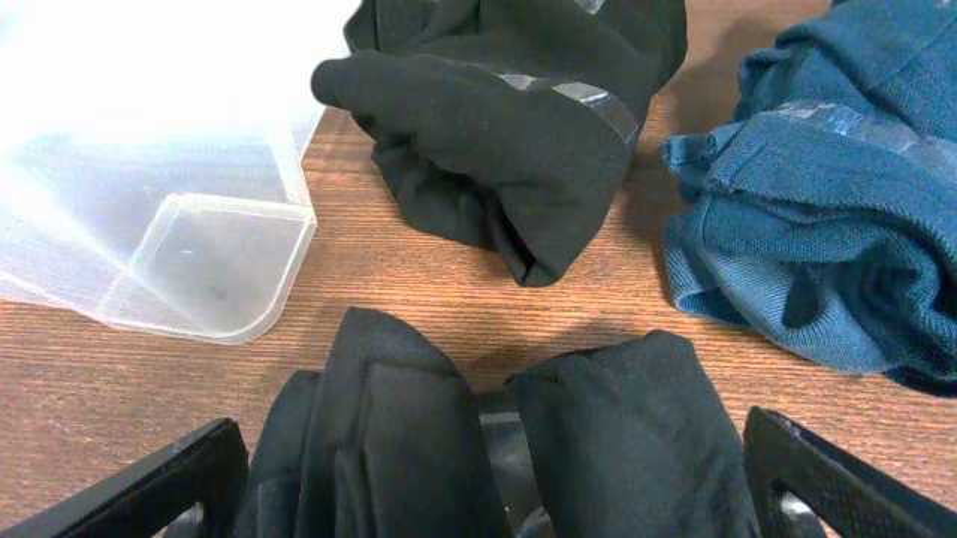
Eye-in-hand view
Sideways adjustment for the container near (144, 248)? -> 15.7 centimeters left to line up with the container near (144, 248).
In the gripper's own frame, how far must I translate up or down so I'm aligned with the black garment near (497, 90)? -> The up/down move of the end effector in its own frame that lines it up with the black garment near (497, 90) is 5.6 centimeters up.
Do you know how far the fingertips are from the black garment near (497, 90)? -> It's 13.8 centimeters.
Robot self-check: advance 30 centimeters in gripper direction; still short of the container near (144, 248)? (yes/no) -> No.
